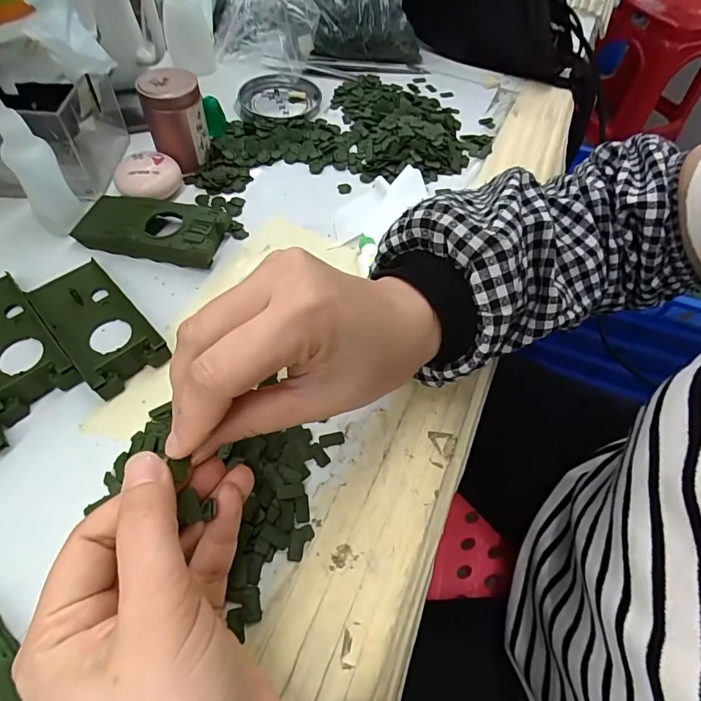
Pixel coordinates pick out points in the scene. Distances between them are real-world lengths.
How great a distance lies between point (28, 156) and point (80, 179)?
0.045 metres

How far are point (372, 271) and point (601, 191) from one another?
0.155 metres

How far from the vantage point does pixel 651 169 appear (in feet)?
0.873

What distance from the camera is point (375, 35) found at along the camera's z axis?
0.467 meters

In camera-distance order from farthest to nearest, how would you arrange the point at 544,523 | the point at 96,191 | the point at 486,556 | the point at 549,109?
the point at 486,556
the point at 549,109
the point at 544,523
the point at 96,191

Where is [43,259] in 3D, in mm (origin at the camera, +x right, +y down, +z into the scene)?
(-228, -67, 326)

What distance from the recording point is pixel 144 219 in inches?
12.43

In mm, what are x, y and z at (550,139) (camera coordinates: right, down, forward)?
(187, -198, 415)

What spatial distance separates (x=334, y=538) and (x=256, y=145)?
32.6 cm

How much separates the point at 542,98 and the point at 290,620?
1.704ft

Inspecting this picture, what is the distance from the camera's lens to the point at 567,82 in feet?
1.573

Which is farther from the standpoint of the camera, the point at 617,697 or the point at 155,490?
the point at 617,697

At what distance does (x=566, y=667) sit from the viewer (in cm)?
26.5

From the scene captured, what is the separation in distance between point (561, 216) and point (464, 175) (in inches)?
5.49

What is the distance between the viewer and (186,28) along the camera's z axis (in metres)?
0.426

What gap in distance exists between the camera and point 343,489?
238 mm

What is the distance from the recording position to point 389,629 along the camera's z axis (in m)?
0.203

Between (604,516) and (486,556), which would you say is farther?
(486,556)

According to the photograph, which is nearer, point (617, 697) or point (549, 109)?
point (617, 697)

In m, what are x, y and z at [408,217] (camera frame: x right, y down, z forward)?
(0.031, -0.070, 0.233)

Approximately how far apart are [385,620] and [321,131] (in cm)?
37.6

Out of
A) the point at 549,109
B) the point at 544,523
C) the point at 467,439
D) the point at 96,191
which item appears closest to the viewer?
the point at 467,439

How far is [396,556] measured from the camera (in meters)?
0.221
